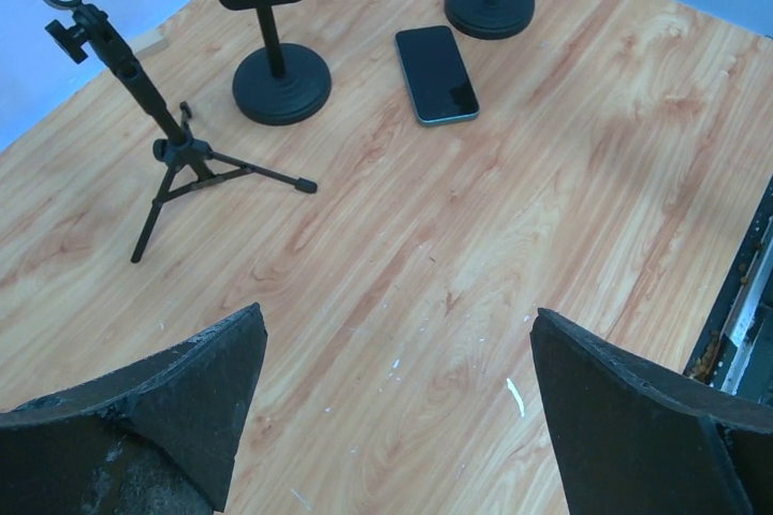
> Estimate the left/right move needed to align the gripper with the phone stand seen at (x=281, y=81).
About 13.4 cm to the left, I think.
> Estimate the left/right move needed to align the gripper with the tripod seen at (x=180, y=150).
About 19.8 cm to the left, I think.
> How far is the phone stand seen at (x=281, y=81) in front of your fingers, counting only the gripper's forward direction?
Roughly 40.0 cm ahead of the tips.
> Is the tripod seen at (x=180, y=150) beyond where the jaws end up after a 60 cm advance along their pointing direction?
nope
